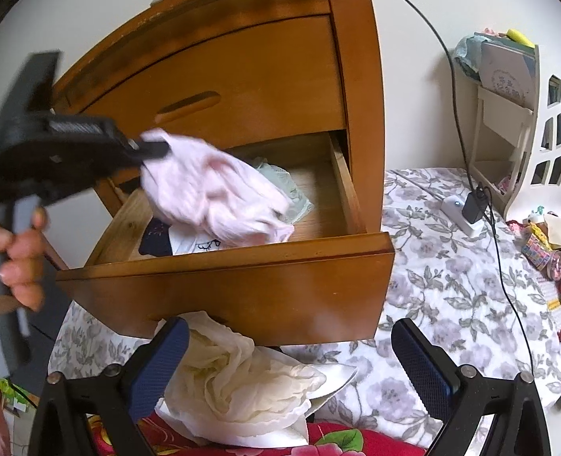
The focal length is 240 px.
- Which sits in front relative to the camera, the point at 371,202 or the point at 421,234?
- the point at 371,202
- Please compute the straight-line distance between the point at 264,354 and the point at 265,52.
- approx. 0.327 m
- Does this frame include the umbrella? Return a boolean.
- false
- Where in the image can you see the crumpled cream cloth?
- 240,387
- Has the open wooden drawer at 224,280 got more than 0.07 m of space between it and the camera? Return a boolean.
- true
